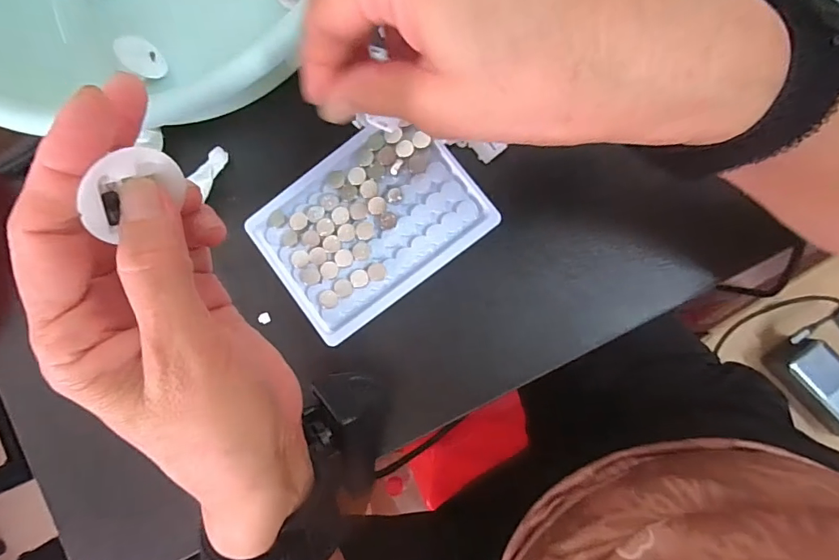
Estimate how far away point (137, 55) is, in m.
0.307
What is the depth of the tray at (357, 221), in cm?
29.1
